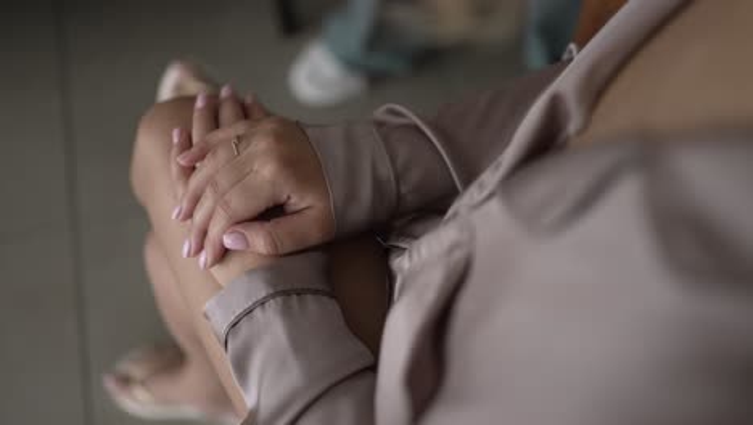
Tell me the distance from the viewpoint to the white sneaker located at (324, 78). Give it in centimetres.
That's 217.4 cm.
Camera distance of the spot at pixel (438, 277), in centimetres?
114.5 cm or so.
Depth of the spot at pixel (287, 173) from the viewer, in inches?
The camera is 52.9 in from the spot at pixel (287, 173).
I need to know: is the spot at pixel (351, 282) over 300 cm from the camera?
no
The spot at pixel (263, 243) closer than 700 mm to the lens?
no
